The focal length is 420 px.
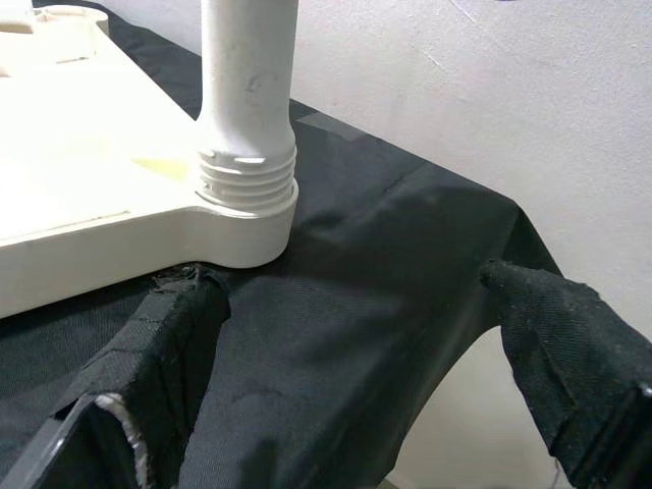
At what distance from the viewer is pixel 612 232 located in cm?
39.6

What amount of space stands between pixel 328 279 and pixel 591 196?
0.972ft

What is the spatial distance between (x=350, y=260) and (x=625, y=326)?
0.204 metres

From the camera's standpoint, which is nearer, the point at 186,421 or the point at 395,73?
the point at 186,421

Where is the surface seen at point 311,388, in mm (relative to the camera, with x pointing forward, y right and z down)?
(193, -8, 68)

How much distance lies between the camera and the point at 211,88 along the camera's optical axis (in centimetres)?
19.8

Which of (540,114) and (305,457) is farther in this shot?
(540,114)

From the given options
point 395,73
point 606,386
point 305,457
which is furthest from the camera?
point 395,73

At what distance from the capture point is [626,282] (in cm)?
40.9

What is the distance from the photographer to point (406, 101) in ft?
1.504

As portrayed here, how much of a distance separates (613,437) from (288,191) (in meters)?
0.195

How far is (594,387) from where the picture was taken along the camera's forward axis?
0.215 feet

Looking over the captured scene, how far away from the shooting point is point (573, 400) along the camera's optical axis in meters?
0.069

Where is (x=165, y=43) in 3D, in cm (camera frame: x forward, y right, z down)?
(59.5, -23.5, -28.8)

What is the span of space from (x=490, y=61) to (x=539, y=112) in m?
0.068

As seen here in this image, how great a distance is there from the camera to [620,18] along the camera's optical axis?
328 mm

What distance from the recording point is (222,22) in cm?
17.7

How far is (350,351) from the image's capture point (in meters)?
0.214

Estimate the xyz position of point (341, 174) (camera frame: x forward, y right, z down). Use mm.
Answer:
(385, 13, -63)

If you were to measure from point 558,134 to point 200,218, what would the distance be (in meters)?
0.343

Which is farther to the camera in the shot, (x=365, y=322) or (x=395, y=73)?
(x=395, y=73)

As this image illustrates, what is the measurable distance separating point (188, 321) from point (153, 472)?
0.026m

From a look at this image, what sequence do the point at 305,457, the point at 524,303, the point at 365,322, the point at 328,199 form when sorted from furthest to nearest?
the point at 328,199 → the point at 365,322 → the point at 305,457 → the point at 524,303
